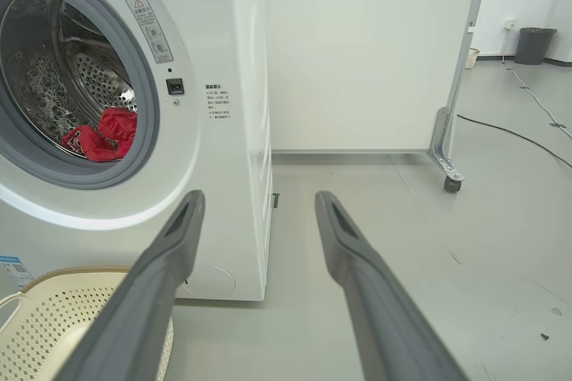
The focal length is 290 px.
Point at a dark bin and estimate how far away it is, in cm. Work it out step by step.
Location: (533, 45)
Edges: (518, 42), (548, 48)
Apparent span = √((548 − 518)² + (48 − 42)²) = 31 px
True span ≈ 22.5 cm
Depth = focal length × true span / apparent span = 290 × 22.5 / 31 = 210.5 cm
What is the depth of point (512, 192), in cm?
87.3
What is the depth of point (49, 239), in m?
0.543
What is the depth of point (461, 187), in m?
0.924
